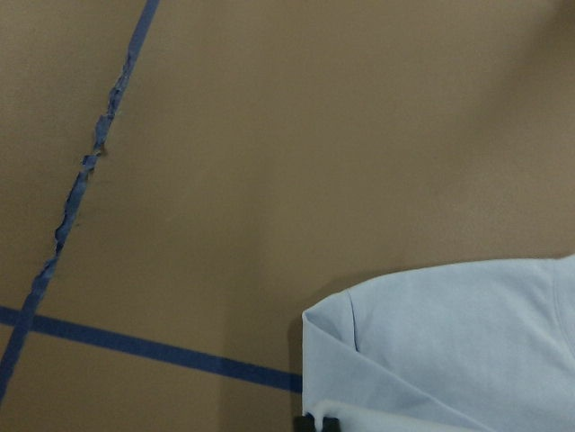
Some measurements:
lens-to-pixel (489, 76) distance = 0.33 m
distance camera to pixel (273, 365) = 0.26 m
viewer distance to pixel (532, 364) = 0.26 m
